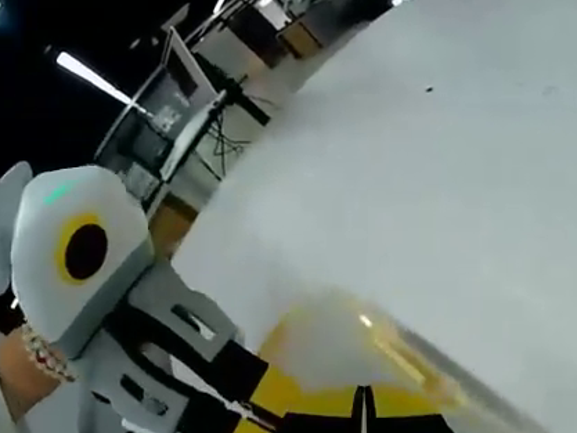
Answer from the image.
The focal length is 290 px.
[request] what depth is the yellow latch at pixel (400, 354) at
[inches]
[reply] 7.2 inches
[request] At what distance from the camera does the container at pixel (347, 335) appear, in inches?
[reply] 8.9 inches
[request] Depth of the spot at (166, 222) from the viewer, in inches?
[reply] 72.8 inches
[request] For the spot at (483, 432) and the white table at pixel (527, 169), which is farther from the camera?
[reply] the white table at pixel (527, 169)
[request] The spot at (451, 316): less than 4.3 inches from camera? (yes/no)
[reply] no
